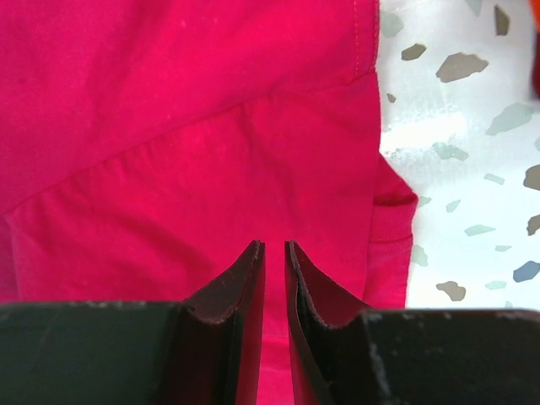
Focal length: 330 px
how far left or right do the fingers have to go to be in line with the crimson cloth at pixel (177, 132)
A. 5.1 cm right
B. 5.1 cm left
B
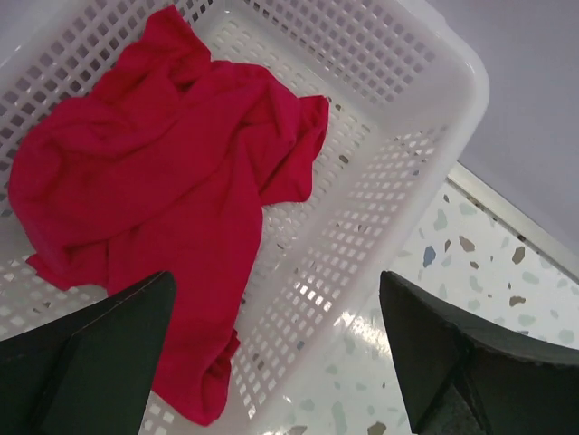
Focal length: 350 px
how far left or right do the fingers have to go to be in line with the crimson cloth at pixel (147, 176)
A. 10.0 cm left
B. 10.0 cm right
A
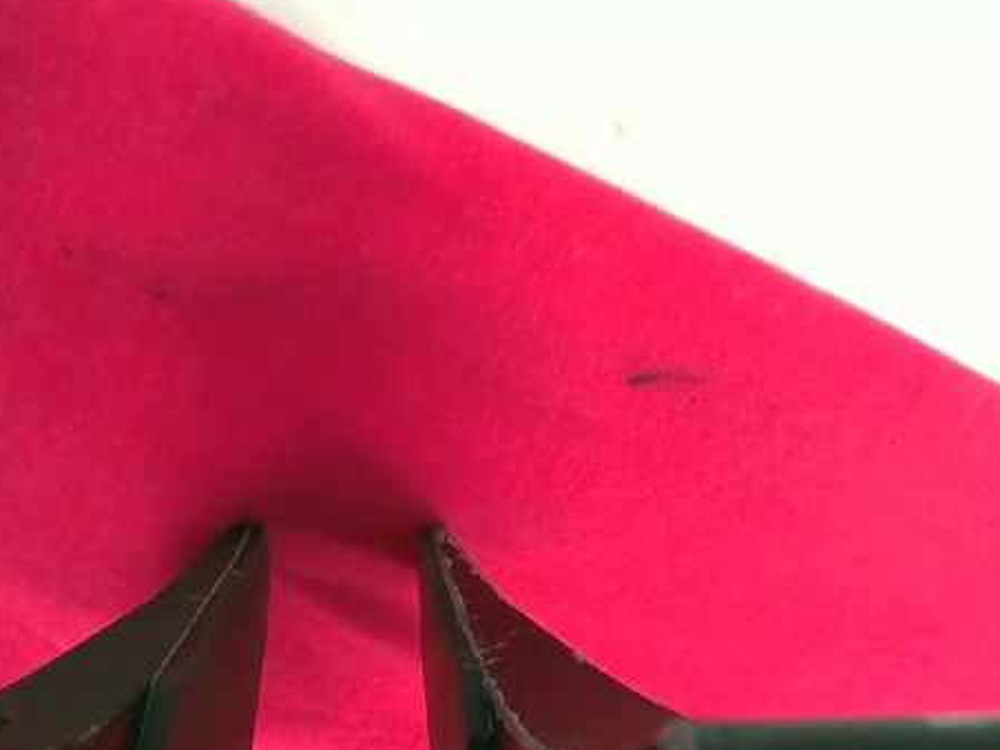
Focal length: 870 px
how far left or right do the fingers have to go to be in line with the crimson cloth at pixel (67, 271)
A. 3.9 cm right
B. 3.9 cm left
B
